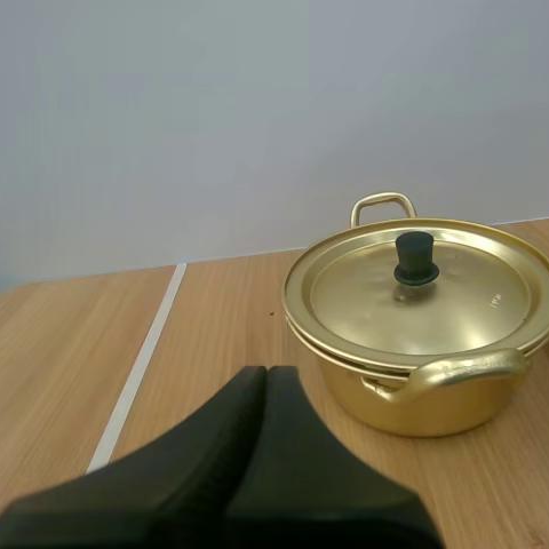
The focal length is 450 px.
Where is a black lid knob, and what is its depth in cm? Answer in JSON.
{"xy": [416, 269], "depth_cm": 26.9}
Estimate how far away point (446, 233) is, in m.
0.332
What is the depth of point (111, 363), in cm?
36.1
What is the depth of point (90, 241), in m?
0.482
